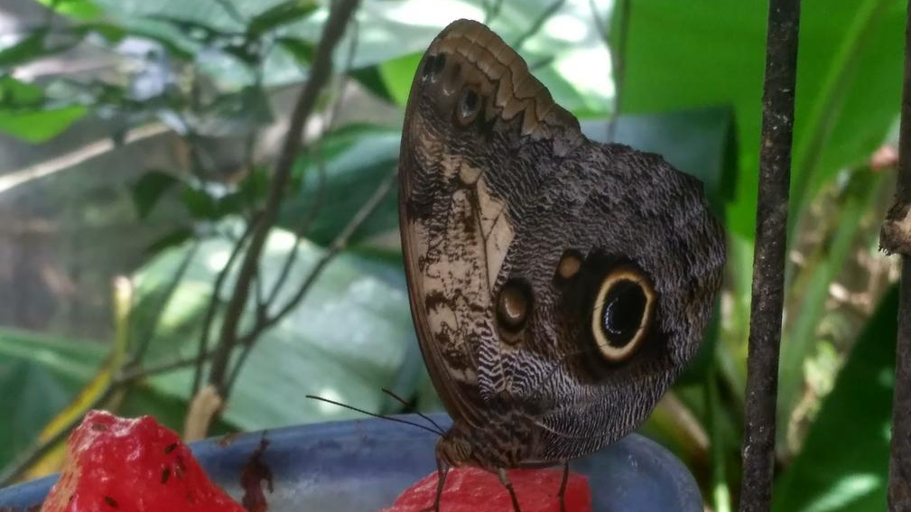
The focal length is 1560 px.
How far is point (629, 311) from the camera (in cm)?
30.0
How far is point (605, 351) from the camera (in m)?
0.303
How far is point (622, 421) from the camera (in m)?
0.301
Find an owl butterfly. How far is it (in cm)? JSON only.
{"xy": [542, 262], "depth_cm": 30.1}
